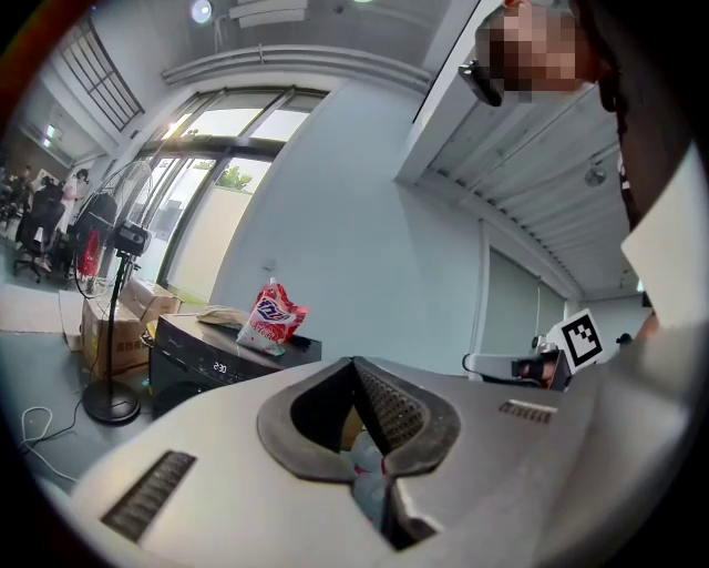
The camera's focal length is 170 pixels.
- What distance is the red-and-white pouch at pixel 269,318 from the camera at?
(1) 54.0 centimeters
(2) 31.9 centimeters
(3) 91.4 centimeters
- 1
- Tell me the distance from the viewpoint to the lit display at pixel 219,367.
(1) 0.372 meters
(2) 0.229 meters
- 1
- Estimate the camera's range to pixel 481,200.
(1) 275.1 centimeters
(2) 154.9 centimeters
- 2
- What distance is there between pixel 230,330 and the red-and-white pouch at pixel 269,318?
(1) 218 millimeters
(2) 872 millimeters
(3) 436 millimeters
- 1
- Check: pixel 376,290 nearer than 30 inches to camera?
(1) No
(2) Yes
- 1
